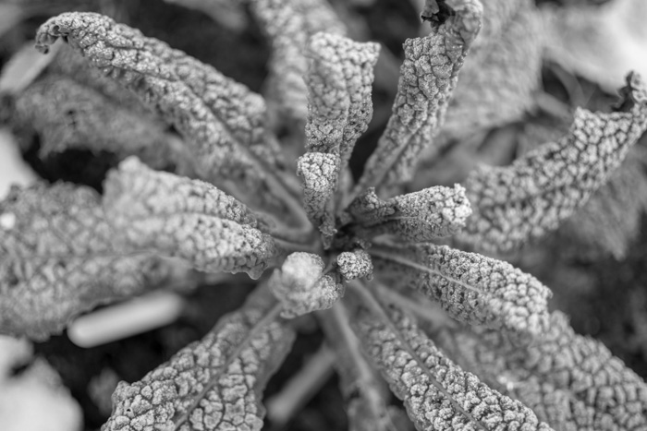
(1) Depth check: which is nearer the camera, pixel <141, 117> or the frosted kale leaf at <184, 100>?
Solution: The frosted kale leaf at <184, 100> is closer to the camera.
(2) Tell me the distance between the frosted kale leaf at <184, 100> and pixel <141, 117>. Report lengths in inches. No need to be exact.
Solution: Close to 4 in.
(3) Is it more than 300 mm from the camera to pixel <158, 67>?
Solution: yes
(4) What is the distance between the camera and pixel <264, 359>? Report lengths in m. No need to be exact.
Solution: Approximately 0.57 m.
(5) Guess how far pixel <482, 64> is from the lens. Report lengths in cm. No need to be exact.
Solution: Roughly 67 cm from the viewpoint.
